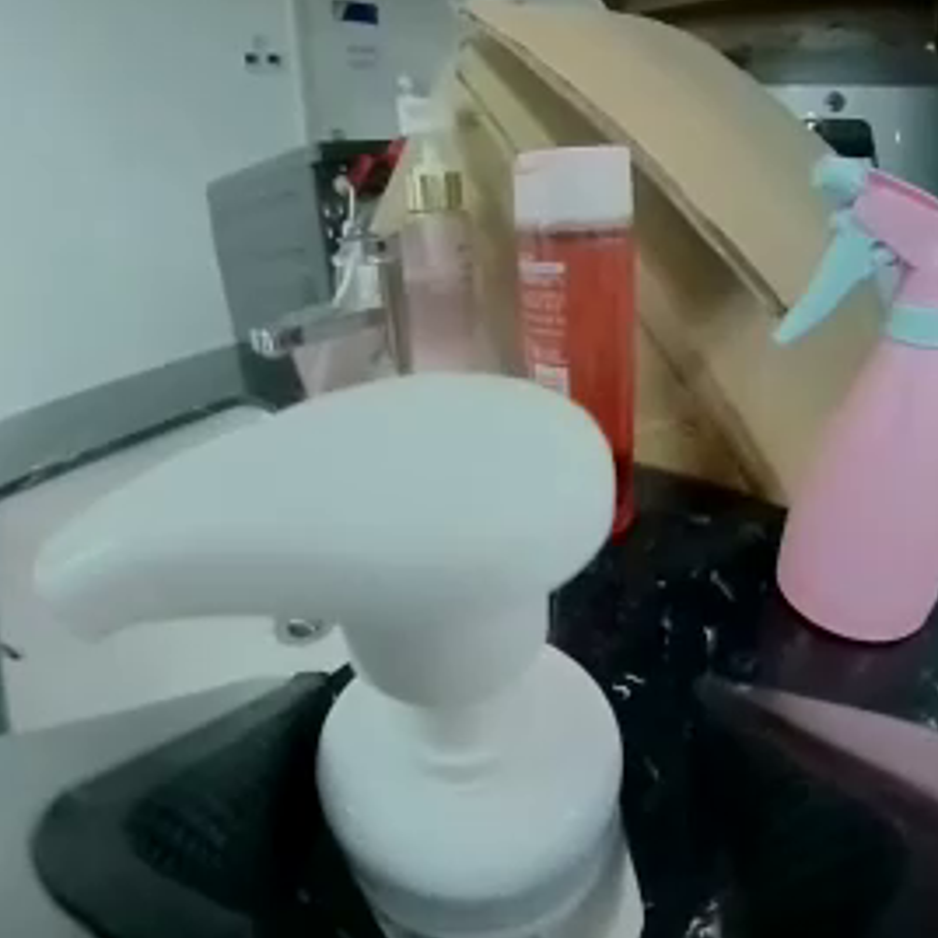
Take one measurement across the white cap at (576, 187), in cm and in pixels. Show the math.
Physical size ≈ 5.4 cm
Endpoints: (516, 187), (631, 187)
Apparent size = 631 − 516 = 115 px
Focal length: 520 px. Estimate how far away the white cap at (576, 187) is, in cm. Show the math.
Distance from the camera = focal length × physical size ÷ apparent size = 520 × 5.4 ÷ 115 = 24.4 cm
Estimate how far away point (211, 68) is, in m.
1.919
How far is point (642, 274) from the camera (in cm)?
32.4
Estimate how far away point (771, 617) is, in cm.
23.6
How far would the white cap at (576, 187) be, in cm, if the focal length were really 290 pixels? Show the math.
Distance from the camera = focal length × physical size ÷ apparent size = 290 × 5.4 ÷ 115 = 13.6 cm
